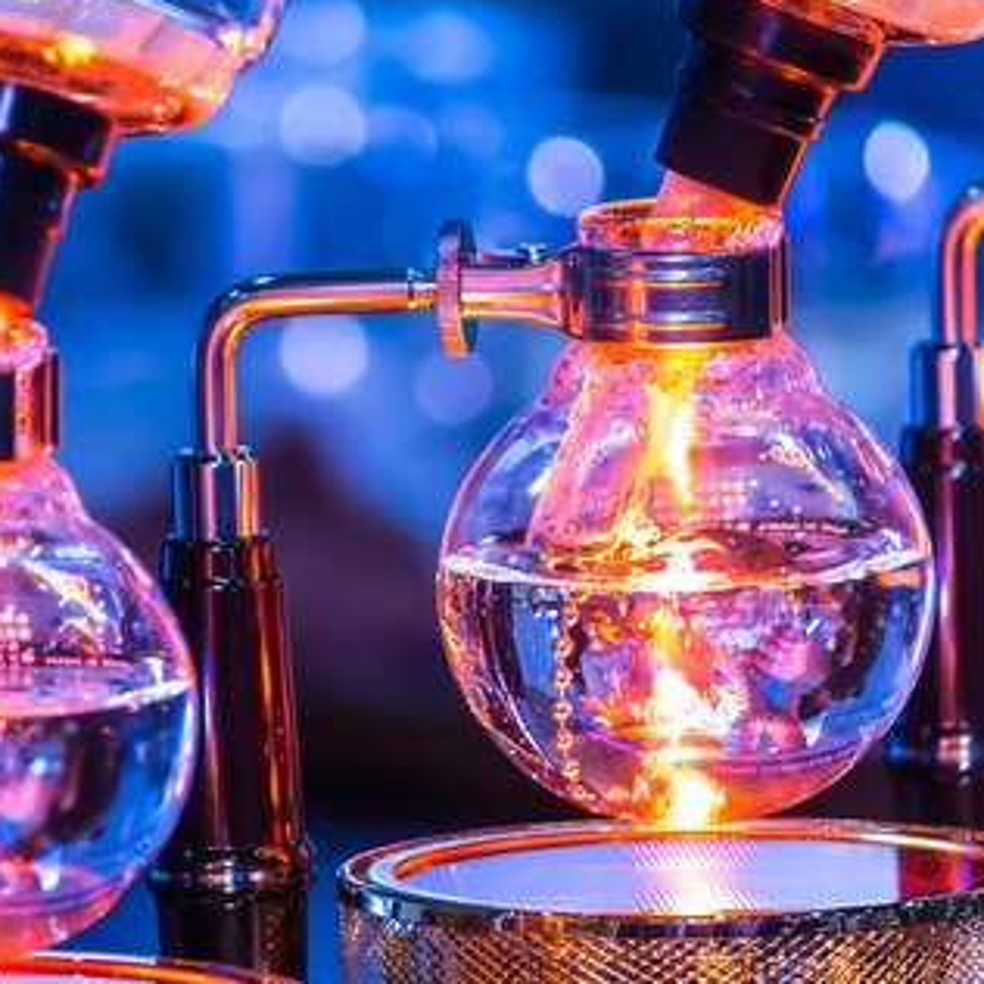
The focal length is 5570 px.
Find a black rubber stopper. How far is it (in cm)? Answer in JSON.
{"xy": [752, 88], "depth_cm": 105.8}
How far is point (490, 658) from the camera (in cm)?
105.6
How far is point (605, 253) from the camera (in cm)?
105.0
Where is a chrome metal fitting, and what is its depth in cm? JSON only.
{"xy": [615, 288], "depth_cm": 105.0}
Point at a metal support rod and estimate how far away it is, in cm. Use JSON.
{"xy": [284, 306], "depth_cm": 109.9}
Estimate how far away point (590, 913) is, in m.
1.017
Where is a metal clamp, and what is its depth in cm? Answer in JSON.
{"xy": [462, 309], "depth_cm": 109.4}
